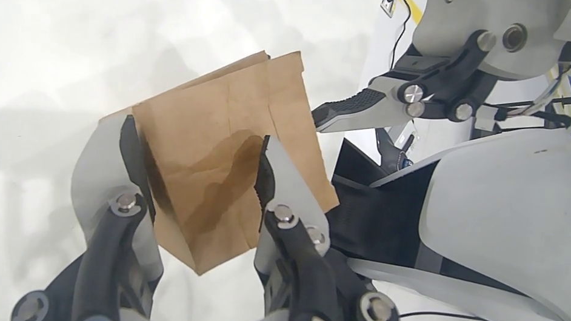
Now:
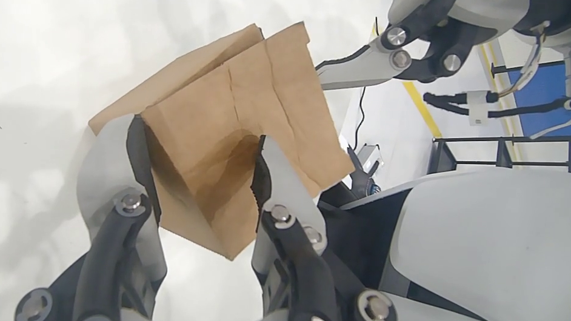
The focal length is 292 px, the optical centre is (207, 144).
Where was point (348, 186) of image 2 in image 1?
[378, 162]
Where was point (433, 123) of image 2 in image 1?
hidden
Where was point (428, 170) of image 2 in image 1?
[471, 136]
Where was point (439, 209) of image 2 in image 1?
[470, 178]
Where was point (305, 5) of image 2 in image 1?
out of view
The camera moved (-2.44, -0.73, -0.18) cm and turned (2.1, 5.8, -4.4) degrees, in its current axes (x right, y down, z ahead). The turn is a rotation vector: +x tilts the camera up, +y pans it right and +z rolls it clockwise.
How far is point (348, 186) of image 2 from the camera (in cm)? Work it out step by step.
Same point in image 1: (378, 162)
Lens distortion: small
With the camera's turn undone = (378, 162) rotated by (-2.1, -5.8, 4.4) degrees = (339, 183)
Disparity in x = 339 - 348 = -9 px, too small to triangulate
Depth by eye ≈ 77.1 cm
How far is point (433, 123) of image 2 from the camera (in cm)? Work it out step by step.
Same point in image 1: hidden, so can't triangulate
Depth by eye ≈ 200.3 cm
